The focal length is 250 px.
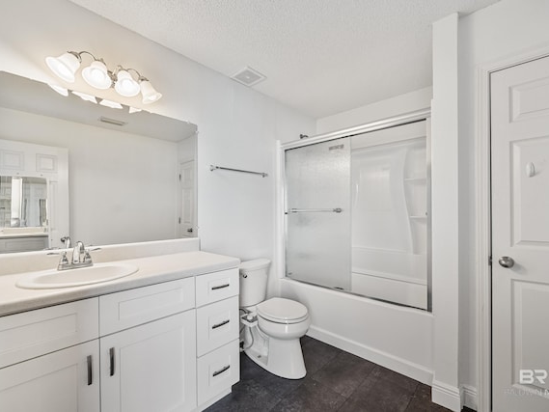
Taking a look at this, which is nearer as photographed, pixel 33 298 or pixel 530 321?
pixel 33 298

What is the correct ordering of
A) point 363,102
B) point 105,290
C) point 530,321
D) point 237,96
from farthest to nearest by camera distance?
point 363,102
point 237,96
point 530,321
point 105,290

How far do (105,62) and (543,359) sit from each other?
3002mm

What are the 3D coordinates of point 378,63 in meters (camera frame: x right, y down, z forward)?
(0.84, -1.15, 1.98)

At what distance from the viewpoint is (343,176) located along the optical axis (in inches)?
90.4

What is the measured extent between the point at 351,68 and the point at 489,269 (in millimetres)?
1753

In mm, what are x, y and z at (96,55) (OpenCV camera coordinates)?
(-1085, -915, 1494)

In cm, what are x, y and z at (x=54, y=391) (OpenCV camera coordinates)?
(-85, 71, 95)

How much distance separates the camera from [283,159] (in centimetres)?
260

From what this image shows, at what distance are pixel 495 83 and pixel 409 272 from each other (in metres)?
1.79

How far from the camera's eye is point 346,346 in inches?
80.4

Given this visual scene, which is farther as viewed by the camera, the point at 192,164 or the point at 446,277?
the point at 192,164

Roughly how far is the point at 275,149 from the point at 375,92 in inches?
45.6

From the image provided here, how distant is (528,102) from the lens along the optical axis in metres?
1.31

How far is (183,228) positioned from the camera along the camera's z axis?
6.11ft

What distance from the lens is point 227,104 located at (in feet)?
7.05

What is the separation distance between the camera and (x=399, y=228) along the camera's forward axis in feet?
8.56

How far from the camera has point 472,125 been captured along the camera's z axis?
1473mm

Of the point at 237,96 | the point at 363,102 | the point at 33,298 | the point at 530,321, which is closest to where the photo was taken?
the point at 33,298

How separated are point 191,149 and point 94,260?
0.98 m

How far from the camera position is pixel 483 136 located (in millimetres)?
1426

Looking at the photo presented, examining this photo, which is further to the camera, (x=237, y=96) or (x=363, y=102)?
(x=363, y=102)

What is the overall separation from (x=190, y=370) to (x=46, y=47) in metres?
1.91
